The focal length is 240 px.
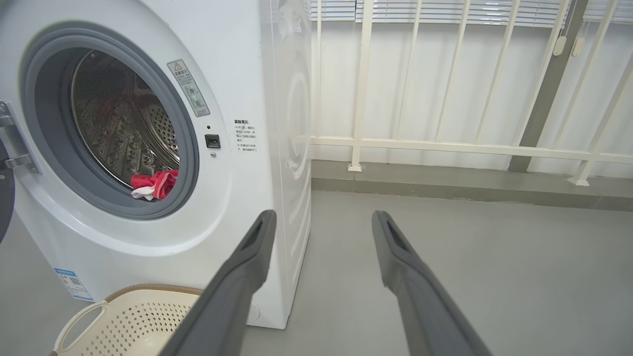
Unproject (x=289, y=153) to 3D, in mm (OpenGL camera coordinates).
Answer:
(-45, 45, -463)

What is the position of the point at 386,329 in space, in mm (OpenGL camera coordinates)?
(173, -358, -553)

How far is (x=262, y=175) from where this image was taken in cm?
37.7

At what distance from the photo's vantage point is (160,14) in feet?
0.978

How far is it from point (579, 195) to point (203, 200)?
1462mm

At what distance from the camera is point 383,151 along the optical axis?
125.4 cm

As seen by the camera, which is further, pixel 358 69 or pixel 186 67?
pixel 358 69

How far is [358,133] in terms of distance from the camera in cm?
111.8

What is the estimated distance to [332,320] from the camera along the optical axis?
57.6cm

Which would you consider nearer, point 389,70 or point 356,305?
point 356,305

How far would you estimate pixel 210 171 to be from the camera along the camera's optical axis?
0.409 meters

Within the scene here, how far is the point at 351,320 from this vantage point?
57.5 centimetres

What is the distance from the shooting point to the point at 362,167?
49.16 inches

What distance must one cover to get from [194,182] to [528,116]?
1.394 metres

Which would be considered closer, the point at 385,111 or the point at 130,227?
the point at 130,227

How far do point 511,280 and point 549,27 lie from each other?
1.011 meters

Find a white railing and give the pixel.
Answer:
(445, 144)

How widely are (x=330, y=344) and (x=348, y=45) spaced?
106.2cm
